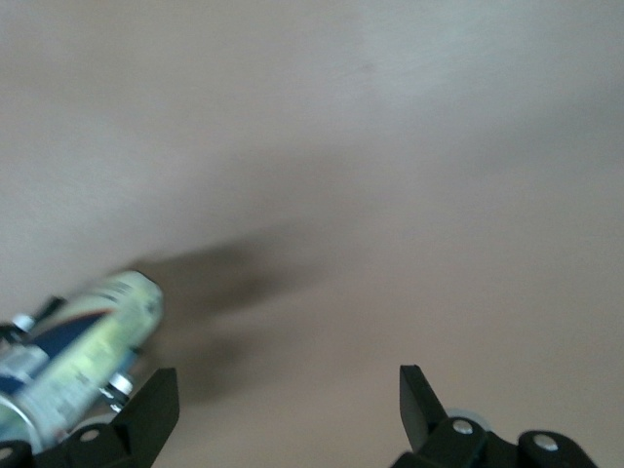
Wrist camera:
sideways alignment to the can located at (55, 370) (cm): left by 18.0
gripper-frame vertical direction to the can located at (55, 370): down
